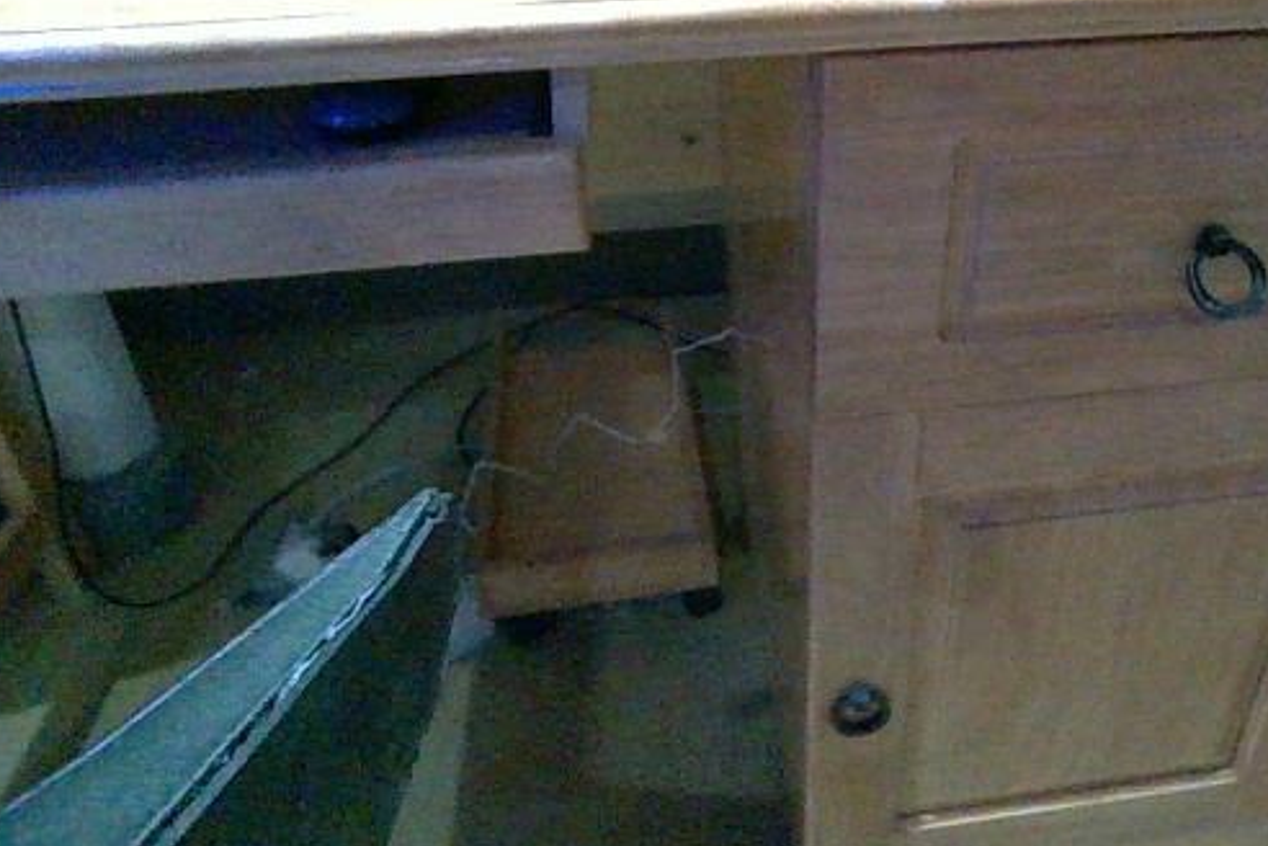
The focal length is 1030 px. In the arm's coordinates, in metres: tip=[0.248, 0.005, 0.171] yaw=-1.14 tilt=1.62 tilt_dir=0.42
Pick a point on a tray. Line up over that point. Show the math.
Tray: pixel (269, 215)
Going straight down, the gripper lands at: (862, 803)
Gap right in the picture ≈ -0.221 m
Gap up in the picture ≈ 0.307 m
Picture right, in the arm's axes = (cos(yaw), sin(yaw)) = (cos(-1.14), sin(-1.14)) = (0.418, -0.909)
Picture up, in the arm's axes = (-sin(yaw), cos(yaw)) = (0.909, 0.418)
Move = gap right × picture right + gap up × picture up = -0.221 × (0.418, -0.909) + 0.307 × (0.909, 0.418) = (0.187, 0.329) m
Goal = tip + move = (0.248, 0.005) + (0.187, 0.329) = (0.435, 0.334) m
Length of the move = √(0.187² + 0.329²) = 0.378 m
Lined up before the move (within 0.02 m)? 0.378 ≥ 0.02, so no
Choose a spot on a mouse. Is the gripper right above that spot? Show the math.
Mouse: pixel (356, 112)
Going straight down, the gripper lands at: (862, 803)
Gap right in the picture ≈ -0.186 m
Gap up in the picture ≈ 0.333 m
Picture right, in the arm's axes = (cos(yaw), sin(yaw)) = (cos(-1.14), sin(-1.14)) = (0.418, -0.909)
Picture up, in the arm's axes = (-sin(yaw), cos(yaw)) = (0.909, 0.418)
Move = gap right × picture right + gap up × picture up = -0.186 × (0.418, -0.909) + 0.333 × (0.909, 0.418) = (0.225, 0.308) m
Goal = tip + move = (0.248, 0.005) + (0.225, 0.308) = (0.473, 0.313) m
Length of the move = √(0.225² + 0.308²) = 0.381 m
Lined up (within 0.02 m)? 0.381 ≥ 0.02, so no
